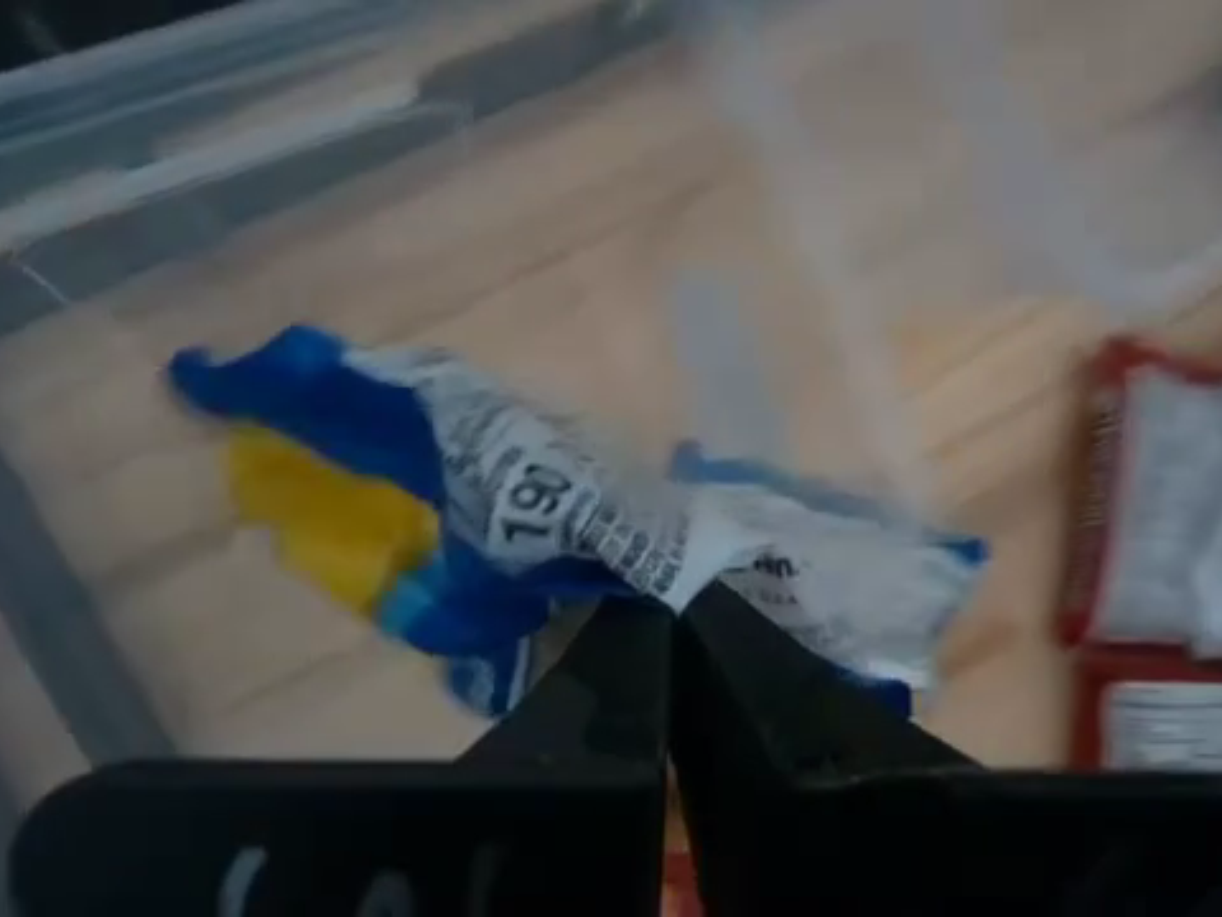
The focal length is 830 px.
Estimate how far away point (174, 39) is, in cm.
29.4
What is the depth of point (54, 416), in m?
0.288
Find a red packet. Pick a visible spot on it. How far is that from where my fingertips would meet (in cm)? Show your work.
Where the fingertips would meet: pixel (677, 610), depth ≈ 11.0 cm
Red packet: pixel (1187, 520), depth ≈ 36.0 cm
Ahead = object depth - fingertip depth = 36.0 - 11.0 = 25.0 cm
Right of the fingertips ≈ 24.9 cm
Down from the fingertips ≈ 0.5 cm
Total distance = √(ahead² + right² + down²) = √(25.0² + 24.9² + 0.5²) = 35.3 cm
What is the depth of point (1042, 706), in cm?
37.7
